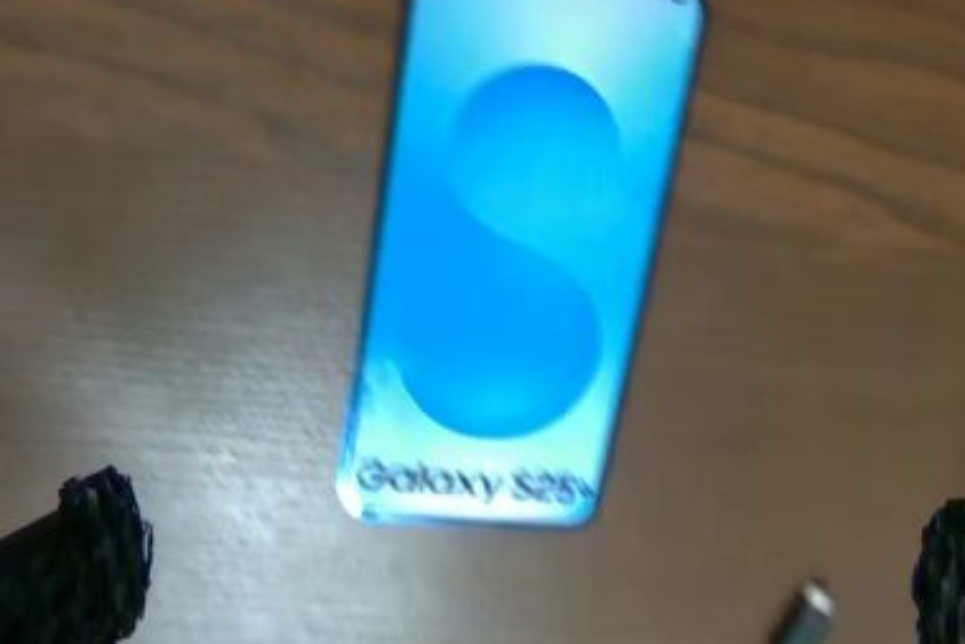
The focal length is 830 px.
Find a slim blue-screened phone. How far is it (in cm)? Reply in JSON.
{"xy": [551, 39], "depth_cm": 20.4}
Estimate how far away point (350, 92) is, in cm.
20.7
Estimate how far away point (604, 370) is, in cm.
23.1
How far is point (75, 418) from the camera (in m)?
0.216
